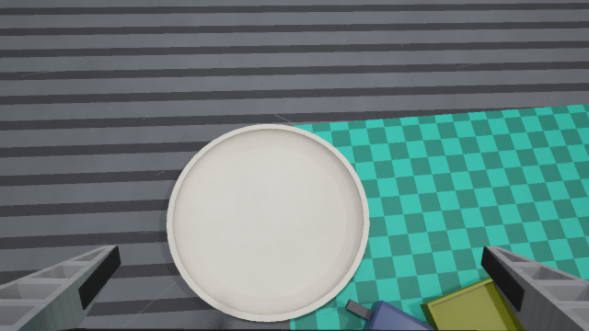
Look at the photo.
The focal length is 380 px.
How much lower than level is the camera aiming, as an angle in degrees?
68
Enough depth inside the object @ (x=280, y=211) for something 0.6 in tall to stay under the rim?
no
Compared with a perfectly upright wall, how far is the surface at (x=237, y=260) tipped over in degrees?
90
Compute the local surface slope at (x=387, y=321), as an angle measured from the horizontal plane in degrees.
0
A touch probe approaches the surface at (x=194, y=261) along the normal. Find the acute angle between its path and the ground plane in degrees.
63
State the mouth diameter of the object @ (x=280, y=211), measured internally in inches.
5.3
